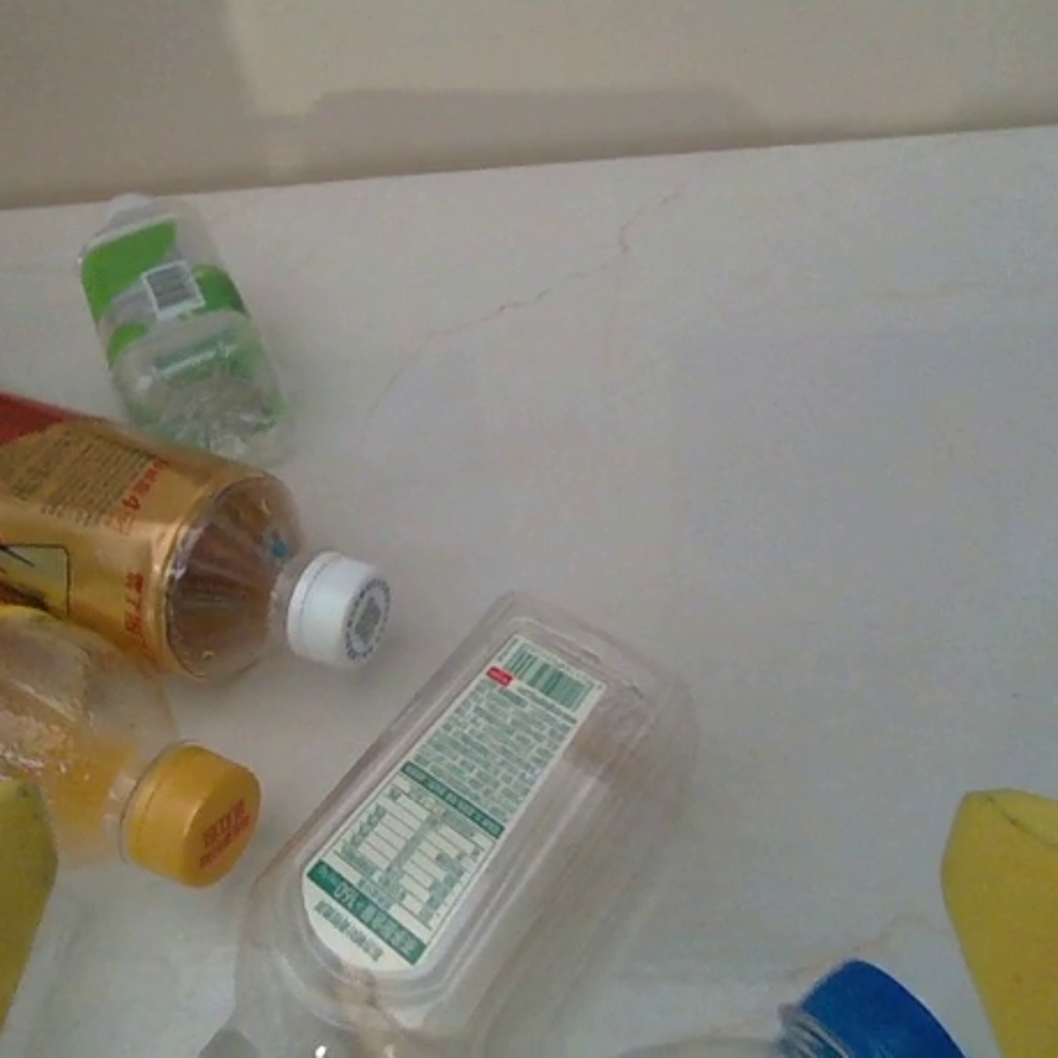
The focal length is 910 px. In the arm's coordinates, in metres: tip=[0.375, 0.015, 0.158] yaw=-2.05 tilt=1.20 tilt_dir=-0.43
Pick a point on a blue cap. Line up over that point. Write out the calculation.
Blue cap: at (870, 1017)
Spot straight below the gripper: below the picture
Error right in the picture ≈ 0.057 m
Error up in the picture ≈ 0.003 m
Picture right, in the arm's axes = (cos(yaw), sin(yaw)) = (cos(-2.05), sin(-2.05)) = (-0.461, -0.887)
Picture up, in the arm's axes = (-sin(yaw), cos(yaw)) = (0.887, -0.461)
Move = error right × picture right + error up × picture up = 0.057 × (-0.461, -0.887) + 0.003 × (0.887, -0.461) = (-0.024, -0.052) m
Target = tip + move = (0.375, 0.015) + (-0.024, -0.052) = (0.351, -0.037) m
Distance to move = √((-0.024)² + (-0.052)²) = 0.057 m
Lined up before moving (within 0.02 m)? 0.057 ≥ 0.02, so no
